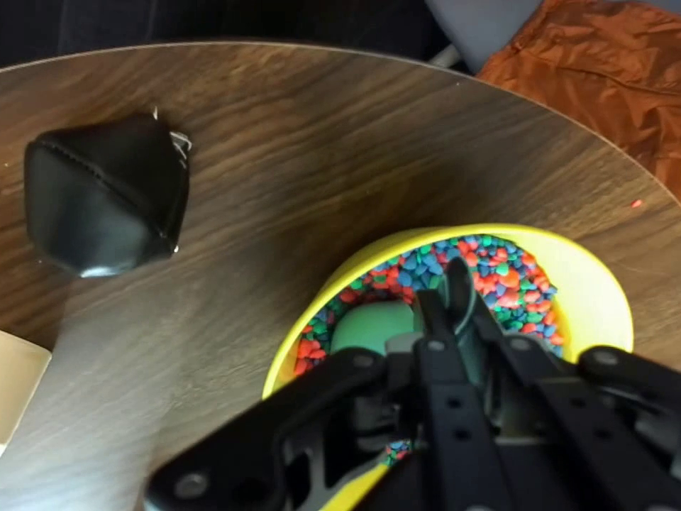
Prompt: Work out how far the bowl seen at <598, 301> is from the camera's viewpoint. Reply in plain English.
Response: Maybe 0.256 m.

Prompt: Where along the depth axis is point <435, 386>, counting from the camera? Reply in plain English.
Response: Its depth is about 0.103 m.

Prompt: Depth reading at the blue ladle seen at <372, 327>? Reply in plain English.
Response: Its depth is about 0.265 m.

